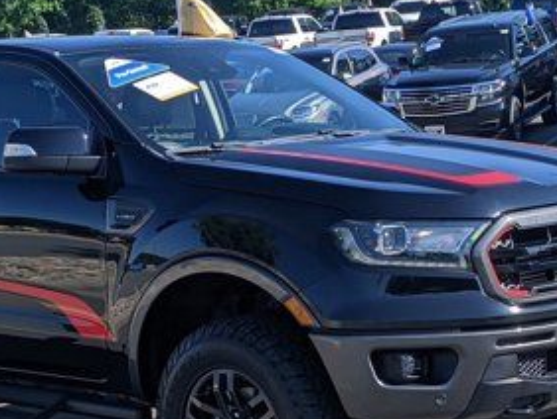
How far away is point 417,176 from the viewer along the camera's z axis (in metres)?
5.94

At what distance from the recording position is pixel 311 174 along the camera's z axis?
598cm

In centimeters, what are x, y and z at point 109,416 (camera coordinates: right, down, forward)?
(-69, 85, 657)

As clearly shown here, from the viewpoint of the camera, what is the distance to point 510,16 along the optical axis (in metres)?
25.3

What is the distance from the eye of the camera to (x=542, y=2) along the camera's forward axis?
45.0m

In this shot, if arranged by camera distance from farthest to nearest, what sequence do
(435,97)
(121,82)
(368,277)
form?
(435,97), (121,82), (368,277)

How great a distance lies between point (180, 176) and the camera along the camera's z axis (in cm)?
623

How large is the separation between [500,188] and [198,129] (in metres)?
1.44

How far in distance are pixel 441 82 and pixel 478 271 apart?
17790mm

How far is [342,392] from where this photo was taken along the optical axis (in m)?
5.66

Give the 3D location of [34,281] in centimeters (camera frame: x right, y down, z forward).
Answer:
(-101, 30, 664)

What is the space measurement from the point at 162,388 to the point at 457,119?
17.3 meters

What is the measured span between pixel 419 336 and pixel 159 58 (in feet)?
6.80

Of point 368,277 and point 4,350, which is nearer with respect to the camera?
point 368,277

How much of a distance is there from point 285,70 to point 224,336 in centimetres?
188

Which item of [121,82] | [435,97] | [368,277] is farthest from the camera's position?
[435,97]

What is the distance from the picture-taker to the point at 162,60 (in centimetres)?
702

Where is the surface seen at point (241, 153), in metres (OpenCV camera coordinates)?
(-0.15, -0.22, 6.40)

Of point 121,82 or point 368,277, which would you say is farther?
point 121,82

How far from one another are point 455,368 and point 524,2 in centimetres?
4006

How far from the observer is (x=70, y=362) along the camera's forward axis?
21.8 ft

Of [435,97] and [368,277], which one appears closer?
[368,277]

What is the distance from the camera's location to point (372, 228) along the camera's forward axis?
570 centimetres
